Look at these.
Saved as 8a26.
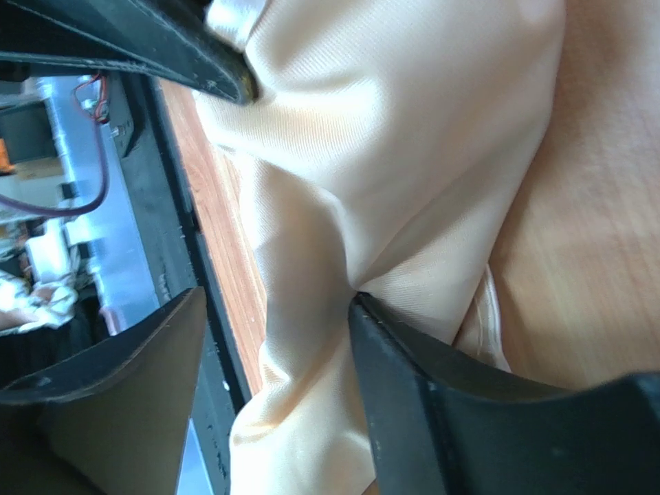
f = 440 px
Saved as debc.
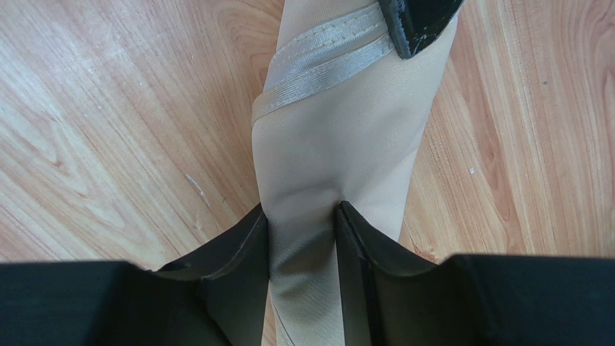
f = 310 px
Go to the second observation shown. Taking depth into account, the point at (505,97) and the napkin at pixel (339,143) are 11.1 cm apart.
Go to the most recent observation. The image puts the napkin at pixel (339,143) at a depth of 13.2 cm.
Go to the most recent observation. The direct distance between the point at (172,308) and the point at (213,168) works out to 9.7 cm.
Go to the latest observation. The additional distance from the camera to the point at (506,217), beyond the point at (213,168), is 6.2 cm.
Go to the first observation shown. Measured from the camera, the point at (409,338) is 10.0 cm away.
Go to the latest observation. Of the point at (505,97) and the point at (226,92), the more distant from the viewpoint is the point at (505,97).
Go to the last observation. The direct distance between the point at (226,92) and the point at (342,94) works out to 4.9 cm.
